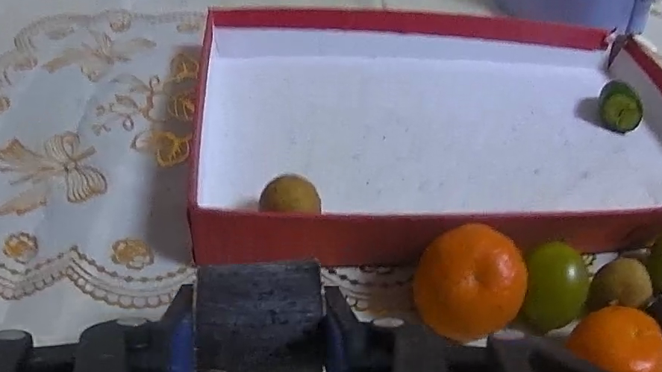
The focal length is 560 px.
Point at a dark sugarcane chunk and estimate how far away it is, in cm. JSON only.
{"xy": [259, 320], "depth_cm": 13.0}
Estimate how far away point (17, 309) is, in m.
0.203
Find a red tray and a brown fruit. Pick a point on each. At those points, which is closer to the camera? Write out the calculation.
Red tray: pixel (404, 127), depth ≈ 30.9 cm
Brown fruit: pixel (291, 195), depth ≈ 22.8 cm
Compare the depths: 22.8 < 30.9
Closer: brown fruit
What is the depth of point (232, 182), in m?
0.268
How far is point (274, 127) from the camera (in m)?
0.304
